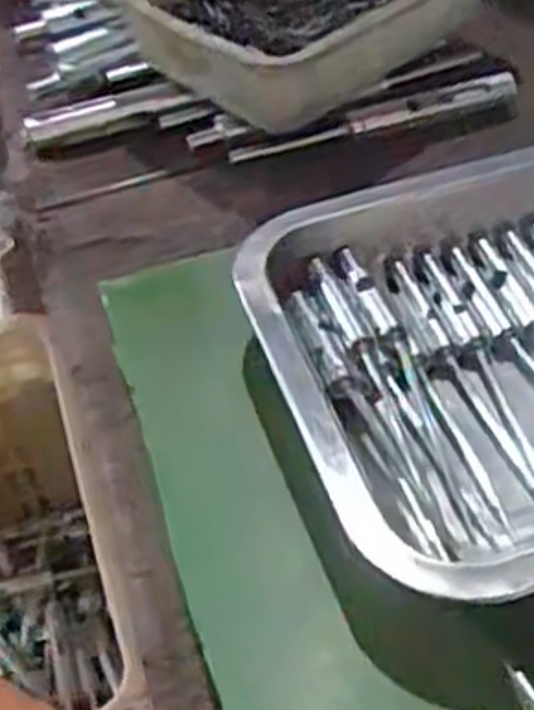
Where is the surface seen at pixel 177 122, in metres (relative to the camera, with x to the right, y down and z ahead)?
(-0.043, -0.113, 0.535)

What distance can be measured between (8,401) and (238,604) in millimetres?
472

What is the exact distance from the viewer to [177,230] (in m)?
0.491

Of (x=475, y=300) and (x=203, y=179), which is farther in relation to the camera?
(x=203, y=179)

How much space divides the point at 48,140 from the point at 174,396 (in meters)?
0.148

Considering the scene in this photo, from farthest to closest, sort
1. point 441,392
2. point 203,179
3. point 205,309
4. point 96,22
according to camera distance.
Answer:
point 96,22 → point 203,179 → point 205,309 → point 441,392

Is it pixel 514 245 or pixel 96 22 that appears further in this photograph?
pixel 96 22

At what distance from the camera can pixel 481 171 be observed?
1.467 ft

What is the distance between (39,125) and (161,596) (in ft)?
0.866

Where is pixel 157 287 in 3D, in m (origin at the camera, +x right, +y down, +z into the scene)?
(-0.045, -0.028, 0.460)

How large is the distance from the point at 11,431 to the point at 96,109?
46.1 centimetres

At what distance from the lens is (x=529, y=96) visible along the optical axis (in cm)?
53.8

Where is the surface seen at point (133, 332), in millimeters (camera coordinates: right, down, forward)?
(-55, -10, 469)

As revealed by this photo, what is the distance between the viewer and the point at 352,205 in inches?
17.20

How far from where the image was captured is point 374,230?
438mm

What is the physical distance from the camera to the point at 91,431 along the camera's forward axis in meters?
0.420

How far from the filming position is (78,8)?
1.965 ft

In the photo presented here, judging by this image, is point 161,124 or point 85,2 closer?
point 161,124

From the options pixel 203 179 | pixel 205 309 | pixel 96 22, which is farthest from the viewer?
pixel 96 22

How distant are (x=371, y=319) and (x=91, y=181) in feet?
0.595

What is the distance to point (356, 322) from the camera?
1.325 feet

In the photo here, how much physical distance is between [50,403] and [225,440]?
471mm

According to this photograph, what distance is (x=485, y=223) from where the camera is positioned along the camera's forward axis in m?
0.450
